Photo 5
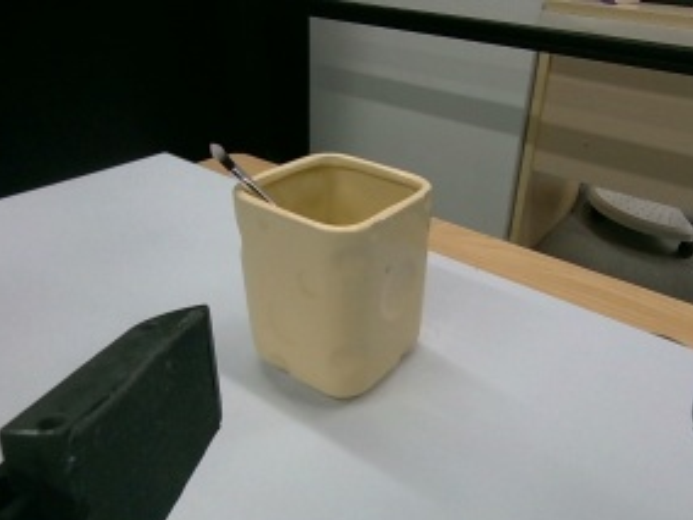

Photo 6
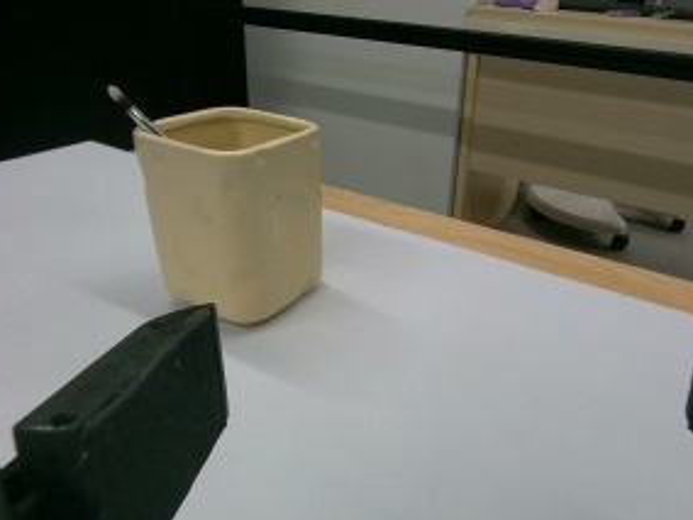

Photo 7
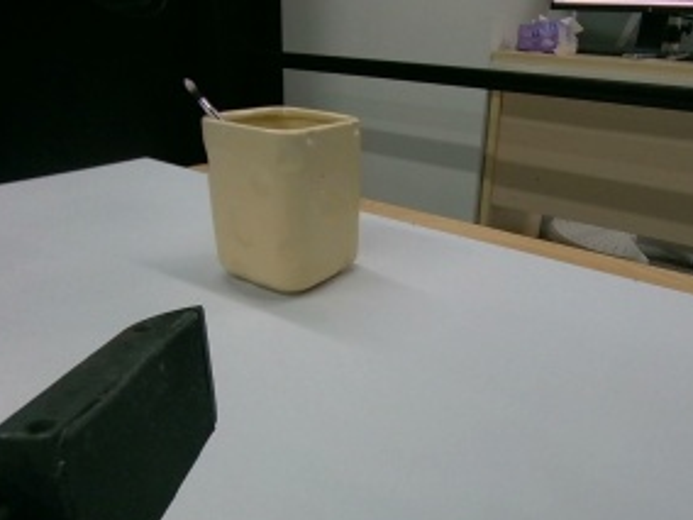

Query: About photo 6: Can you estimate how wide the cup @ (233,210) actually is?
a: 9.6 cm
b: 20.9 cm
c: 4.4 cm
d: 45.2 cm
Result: a
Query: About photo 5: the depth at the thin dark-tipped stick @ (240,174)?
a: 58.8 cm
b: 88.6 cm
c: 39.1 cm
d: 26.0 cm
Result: d
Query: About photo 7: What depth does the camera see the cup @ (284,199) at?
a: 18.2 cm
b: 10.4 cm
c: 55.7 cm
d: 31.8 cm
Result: d
